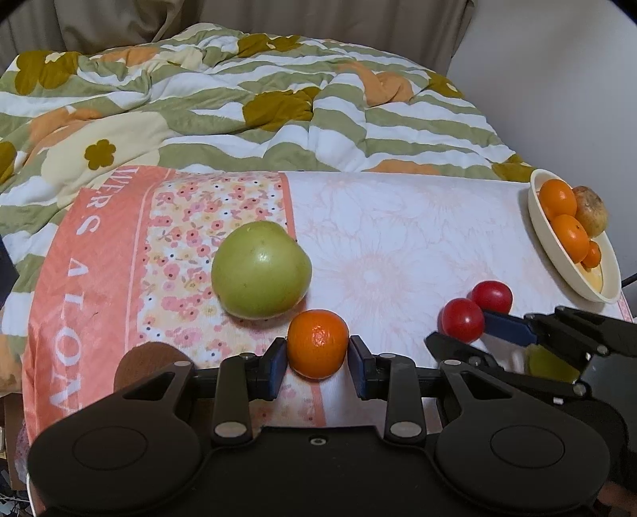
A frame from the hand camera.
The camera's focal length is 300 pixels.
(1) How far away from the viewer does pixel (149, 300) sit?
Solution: ~0.165 m
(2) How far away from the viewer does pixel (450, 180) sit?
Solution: ~0.286 m
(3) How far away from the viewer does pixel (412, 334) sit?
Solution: ~0.189 m
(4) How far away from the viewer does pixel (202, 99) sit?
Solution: ~0.532 m
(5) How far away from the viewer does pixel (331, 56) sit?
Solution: ~0.737 m
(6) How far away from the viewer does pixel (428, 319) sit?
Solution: ~0.197 m
